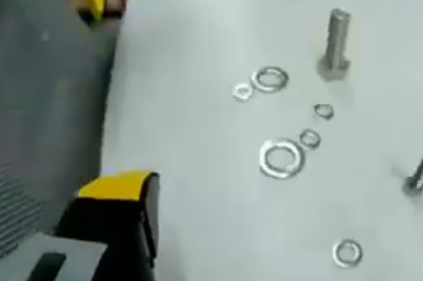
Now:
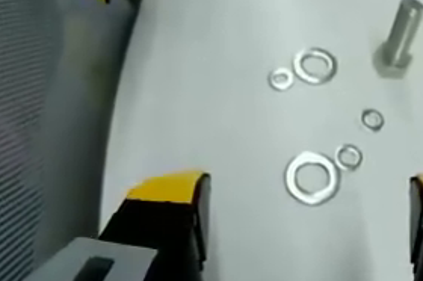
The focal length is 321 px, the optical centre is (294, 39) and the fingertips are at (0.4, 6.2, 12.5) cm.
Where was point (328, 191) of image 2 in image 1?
[295, 165]
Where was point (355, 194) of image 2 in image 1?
[317, 171]
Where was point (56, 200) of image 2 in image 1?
[47, 204]
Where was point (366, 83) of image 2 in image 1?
[314, 87]
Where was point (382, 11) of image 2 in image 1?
[318, 28]
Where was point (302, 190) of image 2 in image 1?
[273, 168]
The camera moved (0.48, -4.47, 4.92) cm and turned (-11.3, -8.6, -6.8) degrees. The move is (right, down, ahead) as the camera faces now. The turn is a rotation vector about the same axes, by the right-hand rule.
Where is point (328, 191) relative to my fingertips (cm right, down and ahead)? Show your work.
Match in image 1: (295, 165)
Lens distortion: significant, but it mostly cancels in the depth
Without the rotation = (295, 165) rotated by (11.3, 8.6, 6.8) degrees = (332, 99)
Shift in y = 99 - 191 = -92 px
Pixels from centre = 99 - 39 = 60 px
Depth = (focal length · move down - pixels from centre · move ahead) / shift = (321 · (-4.47) - 60 · 4.92) / (-92) = (-1434.87 - 295.2) / (-92) = -1730.07 / (-92) = 18.8 cm
Right of the camera ≈ 2.2 cm
Down from the camera ≈ 9.7 cm
Offset = (right, down, depth) - fingertips = (2.2, 9.7, 18.8) - (0.4, 6.2, 12.5) = (1.8, 3.5, 6.3) cm
Between the fingers? no
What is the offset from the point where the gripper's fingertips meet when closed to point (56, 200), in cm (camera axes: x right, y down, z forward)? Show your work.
Match in image 1: (47, 204)
Lens distortion: too large to triangulate
Depth by eye ≈ 14.5 cm
Right of the camera ≈ -15.4 cm
Down from the camera ≈ 10.4 cm
Offset = (right, down, depth) - fingertips = (-15.4, 10.4, 14.5) - (0.4, 6.2, 12.5) = (-15.8, 4.2, 2.0) cm
Between the fingers? no
